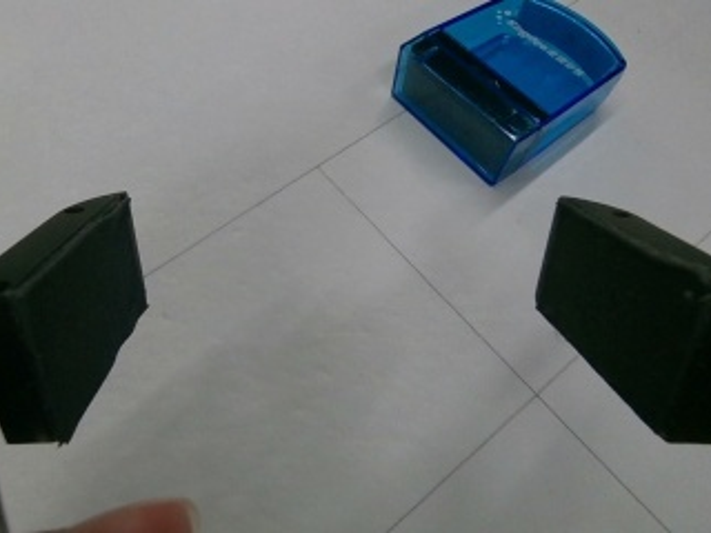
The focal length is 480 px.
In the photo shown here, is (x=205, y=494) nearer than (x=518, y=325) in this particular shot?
Yes

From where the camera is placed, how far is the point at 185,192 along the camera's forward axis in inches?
5.95

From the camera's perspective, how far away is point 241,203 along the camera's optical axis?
0.493ft

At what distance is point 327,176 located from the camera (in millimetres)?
157

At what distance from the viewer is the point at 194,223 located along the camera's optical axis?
0.479 feet

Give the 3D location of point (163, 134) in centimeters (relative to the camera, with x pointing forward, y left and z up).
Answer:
(16.1, 6.7, 4.6)

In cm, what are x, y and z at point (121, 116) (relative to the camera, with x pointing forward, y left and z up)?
(16.3, 8.3, 5.3)

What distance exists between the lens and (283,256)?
143 mm

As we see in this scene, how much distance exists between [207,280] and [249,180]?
0.037 metres

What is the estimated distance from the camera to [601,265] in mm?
85

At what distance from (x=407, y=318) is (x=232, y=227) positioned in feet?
0.196

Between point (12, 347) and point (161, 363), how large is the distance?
0.068 meters

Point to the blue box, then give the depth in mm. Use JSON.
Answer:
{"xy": [509, 83], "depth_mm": 152}

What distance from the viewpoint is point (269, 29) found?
0.186 metres

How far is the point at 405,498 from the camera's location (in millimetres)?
117

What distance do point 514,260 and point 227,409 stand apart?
0.302ft

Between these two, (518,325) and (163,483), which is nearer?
(163,483)

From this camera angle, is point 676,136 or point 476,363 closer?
point 476,363
